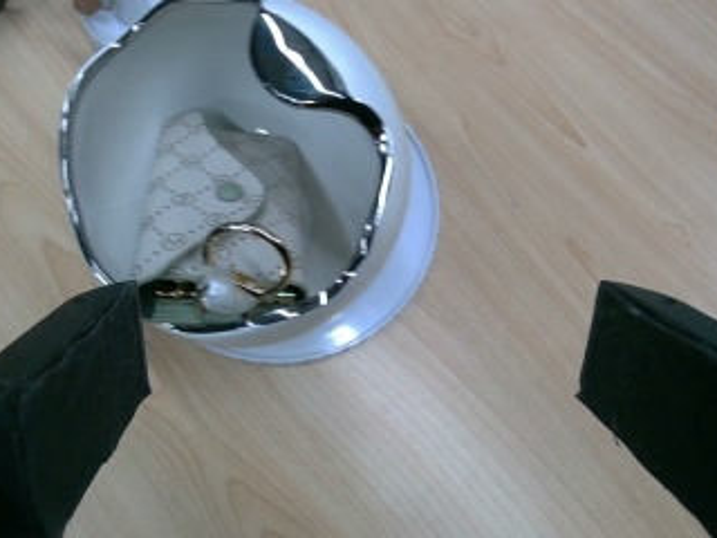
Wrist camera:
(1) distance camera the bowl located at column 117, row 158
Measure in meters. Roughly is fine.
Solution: 0.20
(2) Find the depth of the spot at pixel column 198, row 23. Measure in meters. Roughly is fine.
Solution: 0.19
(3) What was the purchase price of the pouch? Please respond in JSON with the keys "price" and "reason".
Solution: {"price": null, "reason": "The purchase price cannot be determined from the photo."}
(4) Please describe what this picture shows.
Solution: The picture shows a white container with a shiny silver rim, holding a patterned pouch with a gold-coloured ring, on a light wood-grain surface between two dark gripper fingers.
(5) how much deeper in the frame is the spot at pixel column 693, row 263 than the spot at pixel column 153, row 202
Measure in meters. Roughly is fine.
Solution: 0.11
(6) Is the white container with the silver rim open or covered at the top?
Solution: Open at the top
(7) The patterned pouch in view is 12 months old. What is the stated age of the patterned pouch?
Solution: The patterned pouch is stated to be 12 months old.
